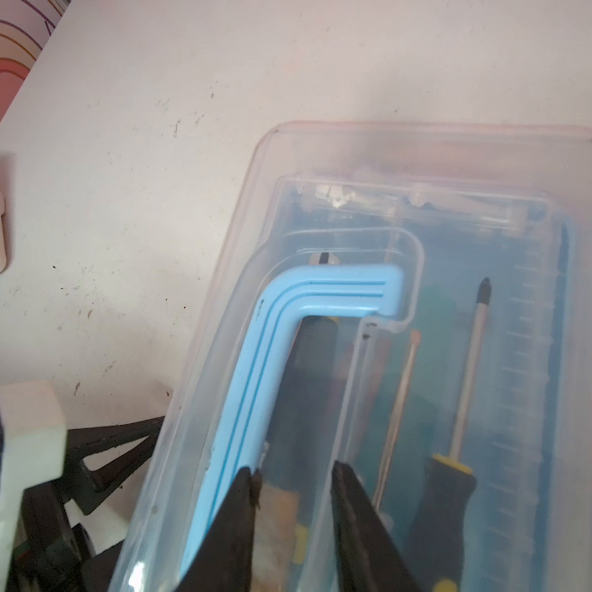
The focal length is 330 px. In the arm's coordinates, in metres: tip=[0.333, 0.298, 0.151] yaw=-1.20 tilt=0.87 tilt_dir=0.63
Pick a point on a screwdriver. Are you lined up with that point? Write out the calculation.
Screwdriver: at (424, 551)
Spot straight below the gripper: (345, 453)
Gap right in the picture ≈ 0.042 m
Gap up in the picture ≈ -0.047 m
Picture right, in the arm's axes = (cos(yaw), sin(yaw)) = (cos(-1.20), sin(-1.20)) = (0.362, -0.932)
Picture up, in the arm's axes = (-sin(yaw), cos(yaw)) = (0.932, 0.362)
Move = gap right · picture right + gap up · picture up = 0.042 · (0.362, -0.932) + (-0.047) · (0.932, 0.362) = (-0.029, -0.056) m
Target = tip + move = (0.333, 0.298) + (-0.029, -0.056) = (0.304, 0.242) m
Distance to move = √((-0.029)² + (-0.056)²) = 0.063 m
Lined up (within 0.02 m)? 0.063 ≥ 0.02, so no
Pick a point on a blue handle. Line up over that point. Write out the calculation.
Blue handle: at (315, 290)
Spot straight below the gripper: (345, 453)
Gap right in the picture ≈ 0.006 m, after correcting for the viewing angle (in raw pixels, the point is left of the landing spot)
Gap up in the picture ≈ 0.064 m
Picture right, in the arm's axes = (cos(yaw), sin(yaw)) = (cos(-1.20), sin(-1.20)) = (0.362, -0.932)
Picture up, in the arm's axes = (-sin(yaw), cos(yaw)) = (0.932, 0.362)
Move = gap right · picture right + gap up · picture up = 0.006 · (0.362, -0.932) + 0.064 · (0.932, 0.362) = (0.062, 0.018) m
Target = tip + move = (0.333, 0.298) + (0.062, 0.018) = (0.395, 0.316) m
Distance to move = √(0.062² + 0.018²) = 0.065 m
Lined up before the move (within 0.02 m)? 0.065 ≥ 0.02, so no
